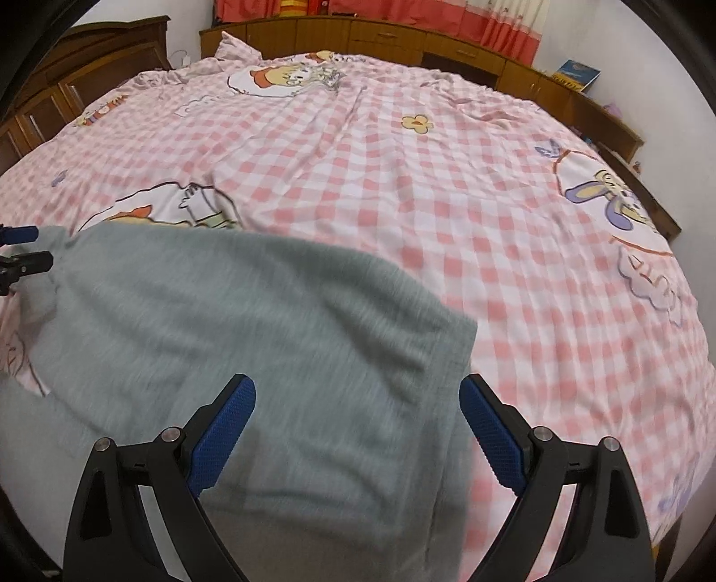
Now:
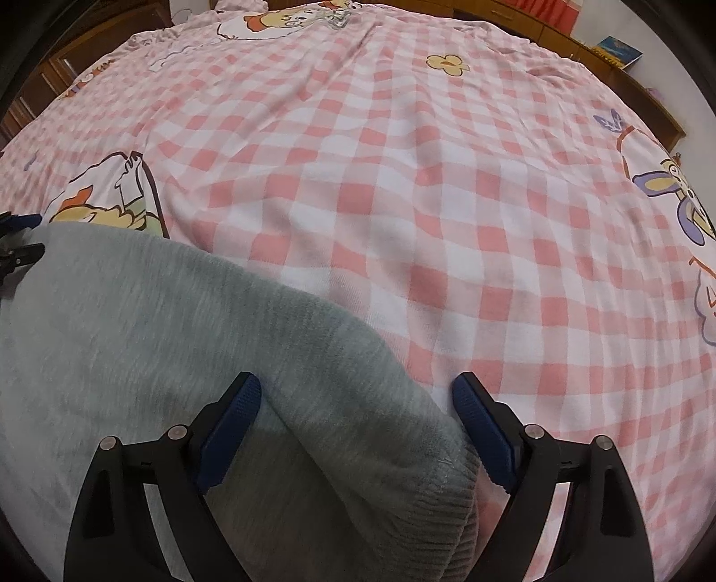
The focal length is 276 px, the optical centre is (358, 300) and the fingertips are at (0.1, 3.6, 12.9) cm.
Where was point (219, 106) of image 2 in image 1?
[262, 157]
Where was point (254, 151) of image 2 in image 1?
[300, 192]
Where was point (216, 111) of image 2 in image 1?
[261, 161]
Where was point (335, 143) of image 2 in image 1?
[349, 188]
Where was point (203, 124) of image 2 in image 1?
[253, 169]
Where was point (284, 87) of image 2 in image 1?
[307, 147]
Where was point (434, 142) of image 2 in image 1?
[408, 186]
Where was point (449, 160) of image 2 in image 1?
[418, 197]
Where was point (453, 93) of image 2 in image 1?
[420, 148]
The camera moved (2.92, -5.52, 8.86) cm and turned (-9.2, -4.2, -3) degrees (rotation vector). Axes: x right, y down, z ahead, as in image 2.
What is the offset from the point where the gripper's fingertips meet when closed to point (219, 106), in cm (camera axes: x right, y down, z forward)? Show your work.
In image 1: (262, 157)
Lens distortion: too large to triangulate
Depth by eye ≈ 15.8 cm
Right of the camera ≈ -11.1 cm
Down from the camera ≈ -15.5 cm
From the fingertips = (right, down, depth) - fingertips = (-11.1, -15.5, 15.8) - (0.1, 3.6, 12.9) = (-11.2, -19.1, 2.9) cm
Between the fingers? no
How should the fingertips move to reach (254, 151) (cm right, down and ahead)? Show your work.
In image 1: (300, 192)
Lens distortion: too large to triangulate
Depth by eye ≈ 14.0 cm
Right of the camera ≈ -6.2 cm
Down from the camera ≈ -9.0 cm
From the fingertips = (right, down, depth) - fingertips = (-6.2, -9.0, 14.0) - (0.1, 3.6, 12.9) = (-6.3, -12.6, 1.1) cm
Between the fingers? no
